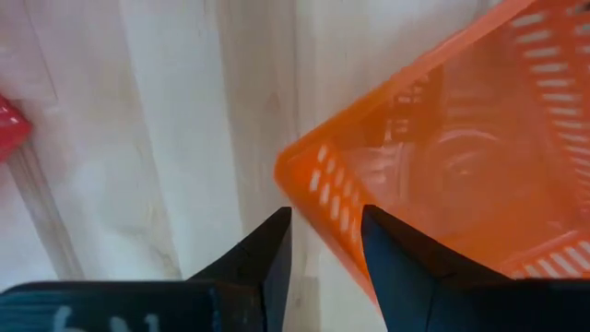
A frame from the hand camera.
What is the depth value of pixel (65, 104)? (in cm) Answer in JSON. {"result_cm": 15.1}
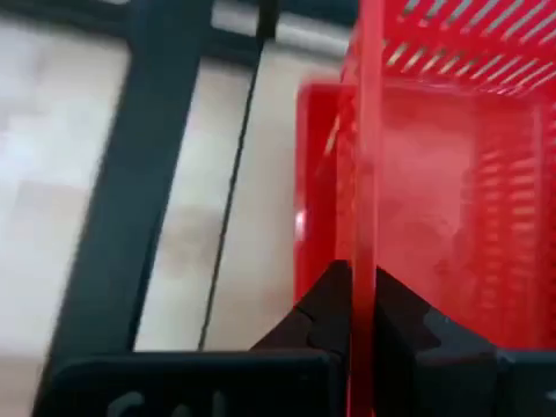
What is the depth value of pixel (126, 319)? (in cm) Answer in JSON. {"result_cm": 22.2}
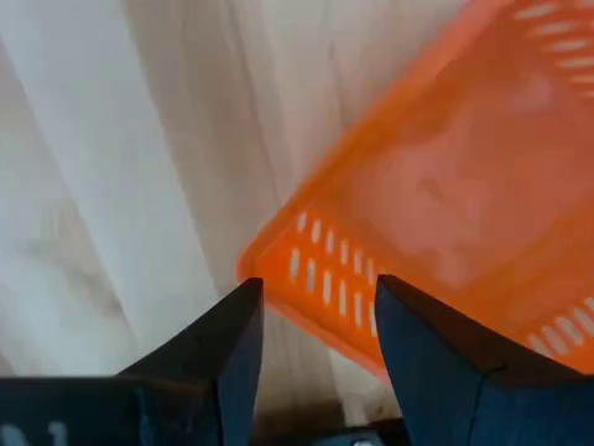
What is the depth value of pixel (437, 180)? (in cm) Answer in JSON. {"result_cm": 15.6}
